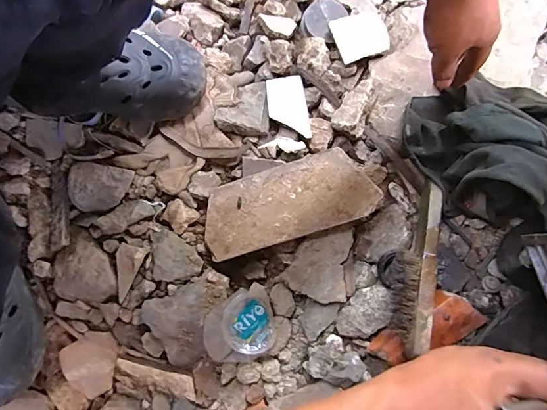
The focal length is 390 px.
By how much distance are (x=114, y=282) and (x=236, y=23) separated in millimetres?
407

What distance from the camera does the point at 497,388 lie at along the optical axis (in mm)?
213

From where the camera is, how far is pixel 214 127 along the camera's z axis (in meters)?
0.544

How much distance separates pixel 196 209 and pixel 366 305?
0.256 m

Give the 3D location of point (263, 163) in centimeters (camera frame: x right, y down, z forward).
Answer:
(-1.2, -5.7, 53.0)

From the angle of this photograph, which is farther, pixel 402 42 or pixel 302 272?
pixel 402 42

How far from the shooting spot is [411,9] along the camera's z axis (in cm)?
57.9

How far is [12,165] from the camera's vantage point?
1.760 ft

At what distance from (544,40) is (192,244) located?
60.0 cm

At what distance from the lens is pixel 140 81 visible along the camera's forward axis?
19.59 inches

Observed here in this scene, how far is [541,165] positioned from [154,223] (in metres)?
0.467

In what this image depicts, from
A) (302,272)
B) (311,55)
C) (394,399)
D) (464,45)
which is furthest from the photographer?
(311,55)

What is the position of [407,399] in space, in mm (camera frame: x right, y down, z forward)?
(77, 111, 221)

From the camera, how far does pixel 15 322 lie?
0.461 meters

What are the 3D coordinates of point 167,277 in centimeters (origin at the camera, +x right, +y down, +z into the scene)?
(-13.4, 9.3, 50.5)

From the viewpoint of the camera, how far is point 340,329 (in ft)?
1.619

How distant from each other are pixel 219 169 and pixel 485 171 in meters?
0.332

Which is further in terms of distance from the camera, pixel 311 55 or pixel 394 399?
pixel 311 55

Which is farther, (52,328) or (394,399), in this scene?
(52,328)

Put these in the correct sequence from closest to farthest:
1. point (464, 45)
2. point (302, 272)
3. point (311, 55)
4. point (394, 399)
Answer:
1. point (394, 399)
2. point (464, 45)
3. point (302, 272)
4. point (311, 55)

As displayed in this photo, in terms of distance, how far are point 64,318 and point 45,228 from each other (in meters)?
0.119

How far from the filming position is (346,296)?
495 millimetres

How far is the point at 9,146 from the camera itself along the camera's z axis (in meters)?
0.554
